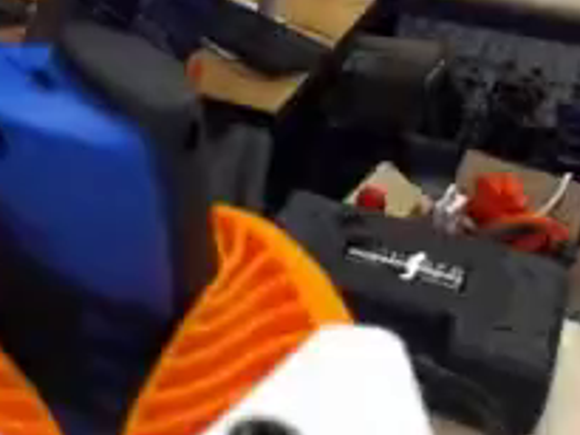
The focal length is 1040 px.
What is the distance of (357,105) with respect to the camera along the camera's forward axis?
9.583ft

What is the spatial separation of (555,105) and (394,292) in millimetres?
2340

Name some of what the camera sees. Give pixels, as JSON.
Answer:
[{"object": "handle", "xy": [55, 190]}]

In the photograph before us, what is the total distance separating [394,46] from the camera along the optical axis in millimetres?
3024

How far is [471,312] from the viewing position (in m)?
0.816

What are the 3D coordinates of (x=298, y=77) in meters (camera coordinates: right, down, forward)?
(0.010, -0.217, 1.633)

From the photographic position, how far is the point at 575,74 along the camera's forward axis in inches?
136.09

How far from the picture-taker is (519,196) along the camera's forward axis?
126.6 centimetres

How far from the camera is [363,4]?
1945mm

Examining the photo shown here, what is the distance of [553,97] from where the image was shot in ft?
10.195

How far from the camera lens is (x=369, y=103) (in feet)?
9.542

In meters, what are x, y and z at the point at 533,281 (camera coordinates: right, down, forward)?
(0.182, 0.048, 0.867)
